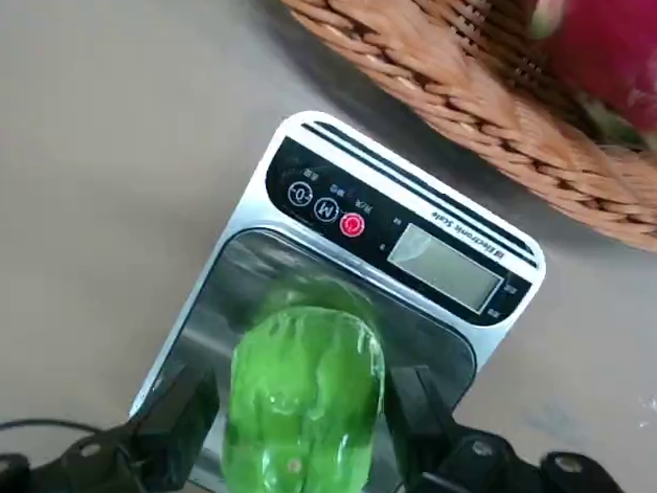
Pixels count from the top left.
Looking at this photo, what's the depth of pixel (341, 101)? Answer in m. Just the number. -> 0.203
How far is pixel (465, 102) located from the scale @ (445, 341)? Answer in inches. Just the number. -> 4.5
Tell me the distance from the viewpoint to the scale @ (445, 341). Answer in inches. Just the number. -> 7.8
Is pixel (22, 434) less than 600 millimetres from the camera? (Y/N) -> Y.
